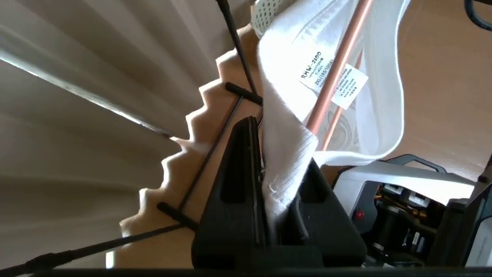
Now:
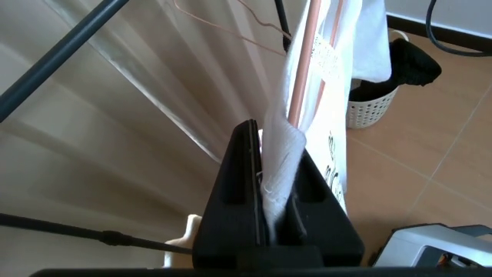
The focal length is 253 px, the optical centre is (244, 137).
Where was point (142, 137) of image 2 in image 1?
[55, 127]
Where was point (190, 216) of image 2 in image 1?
[141, 190]
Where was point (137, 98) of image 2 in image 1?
[29, 82]
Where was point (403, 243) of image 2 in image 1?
[348, 182]
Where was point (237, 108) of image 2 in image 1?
[168, 68]
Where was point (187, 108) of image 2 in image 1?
[105, 82]
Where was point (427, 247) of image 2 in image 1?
[367, 182]
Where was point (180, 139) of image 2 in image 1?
[106, 119]
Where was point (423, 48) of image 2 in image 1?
out of view
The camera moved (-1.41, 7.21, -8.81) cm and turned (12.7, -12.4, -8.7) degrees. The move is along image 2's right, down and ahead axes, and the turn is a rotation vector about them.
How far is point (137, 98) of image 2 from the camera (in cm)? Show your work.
In image 1: (29, 82)
Lens distortion: small
Without the rotation = (29, 82) rotated by (-12.7, 12.4, 8.7) degrees = (119, 119)
Parallax in y = 119 − 98 = 21 px
Pixels from centre = 119 − 137 = -18 px
Depth = (focal length × move down − pixels from centre × move ahead) / parallax = (253 × 7.21 − (-18) × (-8.81)) / 21 = (1824.13 − 158.58) / 21 = 1665.55 / 21 = 79.3 cm
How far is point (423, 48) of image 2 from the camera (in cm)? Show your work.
In image 1: out of view, so can't triangulate
Depth ≈ 152.8 cm
